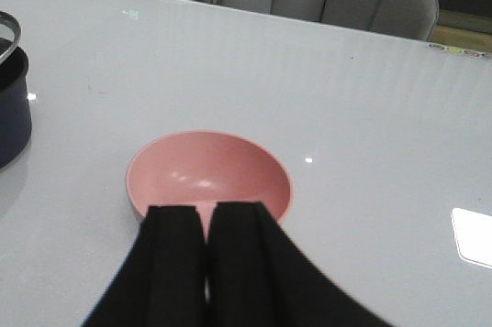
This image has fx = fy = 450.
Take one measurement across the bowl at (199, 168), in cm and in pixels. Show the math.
True span: about 13.4 cm
Edges: (126, 182), (290, 182)
Apparent span = 290 - 126 = 164 px
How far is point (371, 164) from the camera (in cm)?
49.7
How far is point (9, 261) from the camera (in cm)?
35.7
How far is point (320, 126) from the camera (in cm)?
55.1
